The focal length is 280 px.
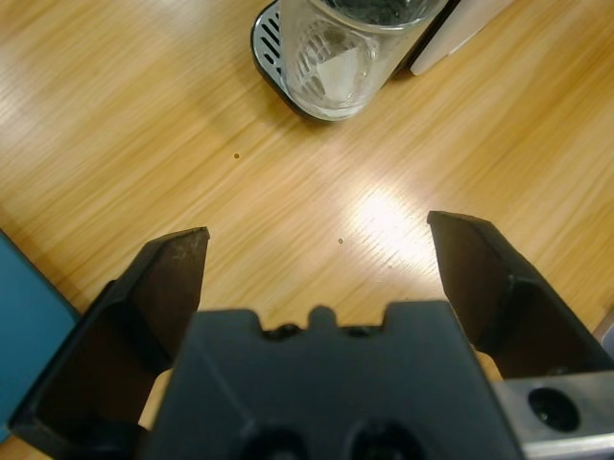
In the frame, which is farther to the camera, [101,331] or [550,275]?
[550,275]

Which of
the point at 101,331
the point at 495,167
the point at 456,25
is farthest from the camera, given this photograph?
the point at 495,167

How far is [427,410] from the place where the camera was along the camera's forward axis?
41mm

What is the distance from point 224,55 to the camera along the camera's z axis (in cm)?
20.5

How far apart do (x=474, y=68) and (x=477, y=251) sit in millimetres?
230

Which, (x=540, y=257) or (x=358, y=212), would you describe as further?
(x=540, y=257)

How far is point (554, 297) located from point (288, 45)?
157mm

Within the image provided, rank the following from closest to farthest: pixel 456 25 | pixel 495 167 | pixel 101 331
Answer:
pixel 101 331 < pixel 456 25 < pixel 495 167

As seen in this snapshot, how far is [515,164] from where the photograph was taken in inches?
9.55

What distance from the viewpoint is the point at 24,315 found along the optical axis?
0.595 feet

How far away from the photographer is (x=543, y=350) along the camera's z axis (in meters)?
0.068

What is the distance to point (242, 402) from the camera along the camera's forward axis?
0.140ft

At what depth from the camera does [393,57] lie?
0.451ft

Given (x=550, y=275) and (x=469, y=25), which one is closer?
(x=469, y=25)

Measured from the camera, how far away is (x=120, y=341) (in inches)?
2.89

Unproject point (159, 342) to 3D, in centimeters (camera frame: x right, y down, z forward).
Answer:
(-4.4, 2.7, 8.2)

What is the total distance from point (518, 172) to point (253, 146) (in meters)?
0.222

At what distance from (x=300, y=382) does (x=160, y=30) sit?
0.256m

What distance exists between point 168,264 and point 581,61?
388 mm

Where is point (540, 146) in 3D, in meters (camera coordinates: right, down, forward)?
(0.199, -0.090, 0.247)

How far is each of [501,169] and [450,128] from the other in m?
0.056

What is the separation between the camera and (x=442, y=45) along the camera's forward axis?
19.3cm

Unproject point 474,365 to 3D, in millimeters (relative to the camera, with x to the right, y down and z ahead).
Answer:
(26, 19, 46)
